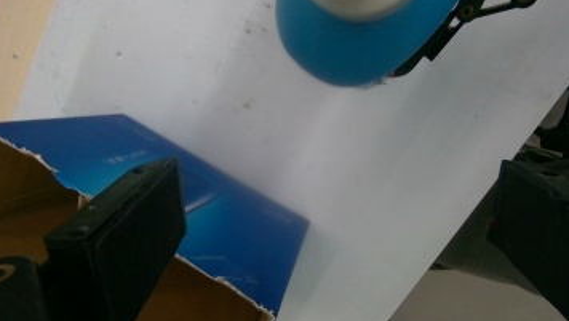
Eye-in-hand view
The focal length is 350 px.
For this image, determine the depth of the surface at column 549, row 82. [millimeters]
312 millimeters
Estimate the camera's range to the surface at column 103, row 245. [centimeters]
6.5 centimeters
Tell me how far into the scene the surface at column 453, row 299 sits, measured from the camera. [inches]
43.9 inches
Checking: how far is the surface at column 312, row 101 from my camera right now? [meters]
0.358 meters
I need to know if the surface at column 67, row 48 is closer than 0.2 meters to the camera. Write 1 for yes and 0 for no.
0
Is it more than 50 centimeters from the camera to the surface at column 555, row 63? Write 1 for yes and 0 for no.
0
